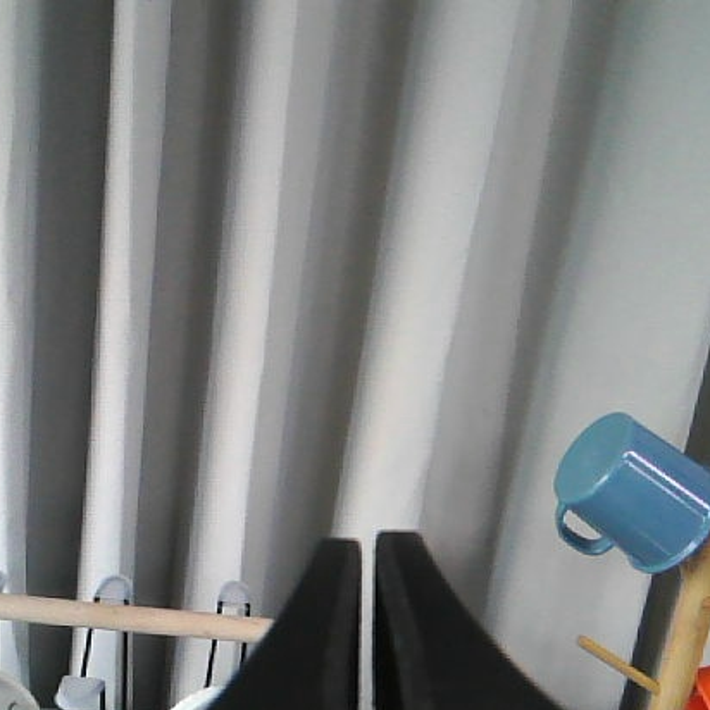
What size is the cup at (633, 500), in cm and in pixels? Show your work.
Physical size ≈ 9.5 cm
Endpoints: (564, 458), (702, 543)
Size in the image = √((702 - 564)² + (543 - 458)²) = 162 px
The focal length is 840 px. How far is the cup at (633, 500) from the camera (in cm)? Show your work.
Depth = focal length × physical size / size in the image = 840 × 9.5 / 162 = 49.3 cm
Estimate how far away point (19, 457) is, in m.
0.561
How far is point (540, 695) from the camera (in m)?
0.074
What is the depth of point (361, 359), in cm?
60.2
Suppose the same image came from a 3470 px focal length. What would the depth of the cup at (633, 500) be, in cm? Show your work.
Depth = focal length × physical size / size in the image = 3470 × 9.5 / 162 = 203.5 cm
